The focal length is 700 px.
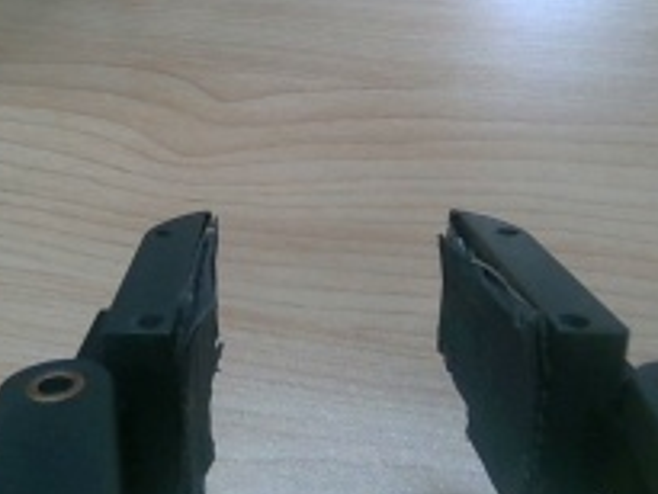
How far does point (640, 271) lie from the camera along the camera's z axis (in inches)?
6.61

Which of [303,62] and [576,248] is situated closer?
[576,248]

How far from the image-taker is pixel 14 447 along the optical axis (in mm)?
60

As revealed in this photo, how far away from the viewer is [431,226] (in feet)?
0.593

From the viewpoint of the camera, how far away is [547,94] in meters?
0.208

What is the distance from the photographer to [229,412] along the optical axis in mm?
152

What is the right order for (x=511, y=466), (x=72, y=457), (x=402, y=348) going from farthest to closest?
(x=402, y=348) > (x=511, y=466) > (x=72, y=457)

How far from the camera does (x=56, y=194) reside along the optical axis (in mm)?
198

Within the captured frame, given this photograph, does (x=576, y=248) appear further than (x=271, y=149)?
No

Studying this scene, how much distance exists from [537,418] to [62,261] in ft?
0.465

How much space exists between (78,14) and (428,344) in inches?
7.43

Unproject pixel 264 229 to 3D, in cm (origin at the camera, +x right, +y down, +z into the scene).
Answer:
(-1.7, -0.5, 18.4)

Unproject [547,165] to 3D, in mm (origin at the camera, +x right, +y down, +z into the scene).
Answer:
(58, -22, 191)

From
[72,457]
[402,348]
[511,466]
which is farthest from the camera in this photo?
[402,348]

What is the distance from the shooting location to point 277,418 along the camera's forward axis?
0.495 feet

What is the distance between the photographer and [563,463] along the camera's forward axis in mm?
78

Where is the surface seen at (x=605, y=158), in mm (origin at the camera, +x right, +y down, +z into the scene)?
(73, -24, 191)

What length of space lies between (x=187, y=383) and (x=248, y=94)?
6.24 inches

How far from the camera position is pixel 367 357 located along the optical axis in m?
0.159

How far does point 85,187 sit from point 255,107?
57 millimetres

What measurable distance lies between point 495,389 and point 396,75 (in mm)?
151

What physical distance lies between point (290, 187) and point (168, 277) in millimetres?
112

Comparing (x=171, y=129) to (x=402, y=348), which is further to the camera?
(x=171, y=129)
